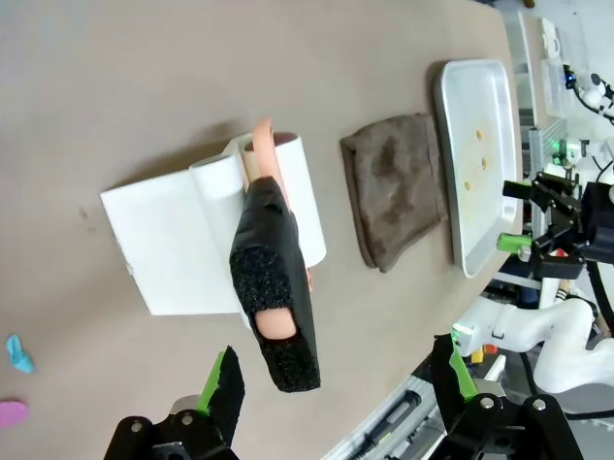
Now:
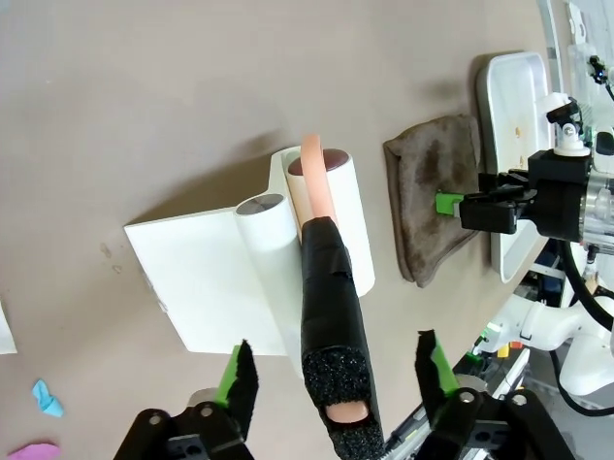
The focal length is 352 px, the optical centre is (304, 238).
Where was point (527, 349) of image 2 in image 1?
[502, 356]
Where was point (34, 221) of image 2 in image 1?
[23, 184]
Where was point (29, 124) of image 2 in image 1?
[27, 101]
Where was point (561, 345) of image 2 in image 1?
[534, 347]
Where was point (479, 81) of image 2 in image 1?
[435, 84]
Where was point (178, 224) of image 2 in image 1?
[146, 187]
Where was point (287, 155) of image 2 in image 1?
[245, 139]
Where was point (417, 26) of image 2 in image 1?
[373, 33]
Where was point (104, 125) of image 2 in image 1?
[89, 106]
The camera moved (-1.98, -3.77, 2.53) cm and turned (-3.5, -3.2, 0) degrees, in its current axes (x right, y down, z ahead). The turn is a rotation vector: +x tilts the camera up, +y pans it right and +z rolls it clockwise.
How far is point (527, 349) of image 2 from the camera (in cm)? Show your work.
Same point in image 1: (502, 356)
Lens distortion: too large to triangulate
Depth ≈ 104.6 cm
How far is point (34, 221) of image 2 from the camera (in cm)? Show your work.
Same point in image 1: (23, 184)
Lens distortion: too large to triangulate
Depth ≈ 16.4 cm
